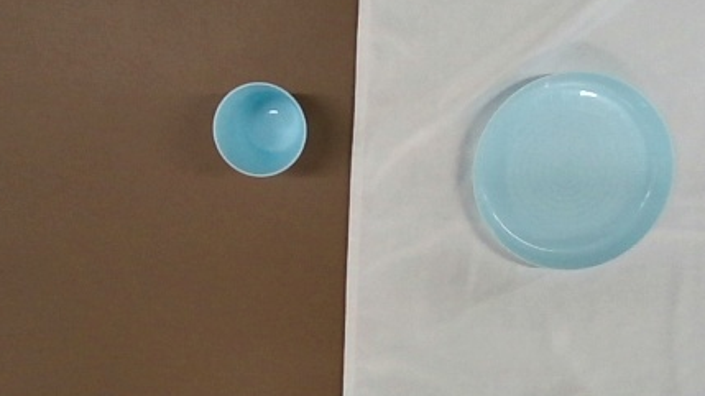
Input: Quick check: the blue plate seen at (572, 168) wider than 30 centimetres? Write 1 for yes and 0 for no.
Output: 0
